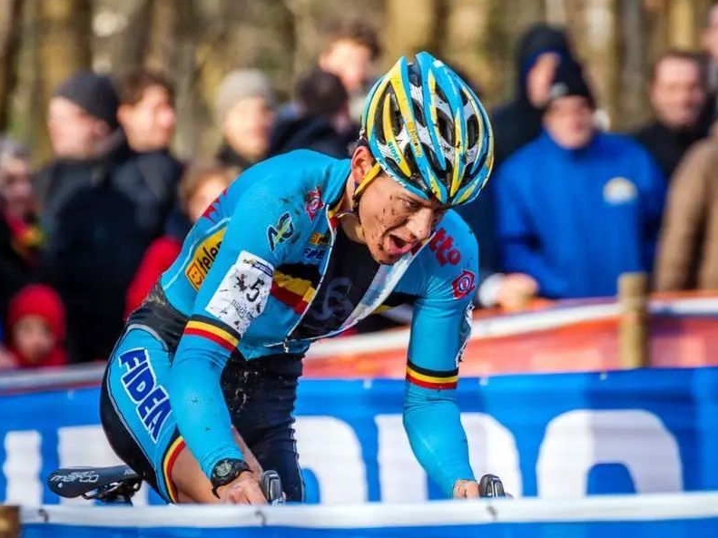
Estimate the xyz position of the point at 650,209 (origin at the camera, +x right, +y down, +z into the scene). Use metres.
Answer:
(1.61, -0.33, 17.97)

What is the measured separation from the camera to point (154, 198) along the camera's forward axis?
1794 cm

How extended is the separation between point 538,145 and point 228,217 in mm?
7916

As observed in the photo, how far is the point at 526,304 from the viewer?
17.3 meters

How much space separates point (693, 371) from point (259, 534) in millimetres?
4842

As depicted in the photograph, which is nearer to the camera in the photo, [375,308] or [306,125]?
[375,308]

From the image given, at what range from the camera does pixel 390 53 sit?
29939 mm

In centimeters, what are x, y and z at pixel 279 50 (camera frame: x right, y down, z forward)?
(-153, -420, 6260)

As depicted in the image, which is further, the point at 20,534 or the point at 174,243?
the point at 174,243

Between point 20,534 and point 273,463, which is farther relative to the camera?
point 273,463

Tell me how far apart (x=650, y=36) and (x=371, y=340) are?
39600 mm

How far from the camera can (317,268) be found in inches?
380

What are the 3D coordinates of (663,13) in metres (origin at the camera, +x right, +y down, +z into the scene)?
(4.20, -3.54, 45.00)

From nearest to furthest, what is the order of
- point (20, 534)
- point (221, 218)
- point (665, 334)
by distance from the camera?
point (20, 534) → point (221, 218) → point (665, 334)

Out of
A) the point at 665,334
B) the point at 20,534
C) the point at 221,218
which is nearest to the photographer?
the point at 20,534

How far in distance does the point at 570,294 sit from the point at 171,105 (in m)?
2.59

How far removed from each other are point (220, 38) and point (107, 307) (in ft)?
135

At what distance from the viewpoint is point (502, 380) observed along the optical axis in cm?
1355

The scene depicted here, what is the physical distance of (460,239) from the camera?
10063 mm

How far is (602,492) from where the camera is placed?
520 inches

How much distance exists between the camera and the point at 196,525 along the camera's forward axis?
8.52 m

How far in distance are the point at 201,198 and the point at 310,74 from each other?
110 cm

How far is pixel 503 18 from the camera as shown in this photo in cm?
4575
